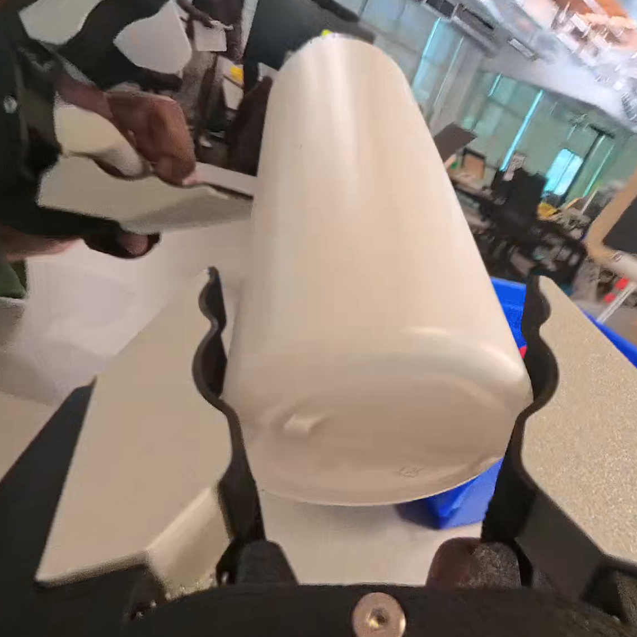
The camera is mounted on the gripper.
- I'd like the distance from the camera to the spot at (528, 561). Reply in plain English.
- The z-distance from the camera to the spot at (528, 561) is 6.9 centimeters.
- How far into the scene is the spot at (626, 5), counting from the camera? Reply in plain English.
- The estimated depth of the spot at (626, 5) from the camera is 348.6 centimeters.
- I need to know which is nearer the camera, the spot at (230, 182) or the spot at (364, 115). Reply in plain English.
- Between the spot at (230, 182) and the spot at (364, 115), the one closer to the camera is the spot at (364, 115).
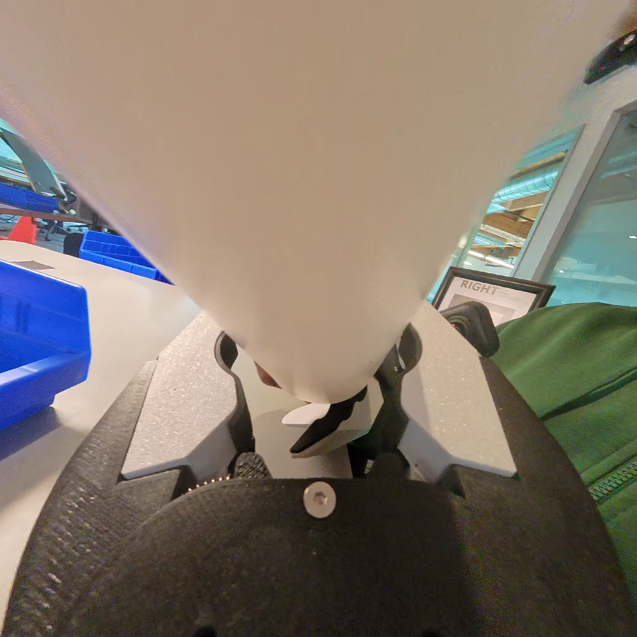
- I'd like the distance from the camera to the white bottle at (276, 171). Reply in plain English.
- The z-distance from the camera to the white bottle at (276, 171) is 3.6 centimeters.
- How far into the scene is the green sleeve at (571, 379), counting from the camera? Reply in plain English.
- The estimated depth of the green sleeve at (571, 379) from the camera is 24.8 centimeters.
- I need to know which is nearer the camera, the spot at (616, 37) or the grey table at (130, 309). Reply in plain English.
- Between the spot at (616, 37) and the grey table at (130, 309), the one closer to the camera is the grey table at (130, 309).
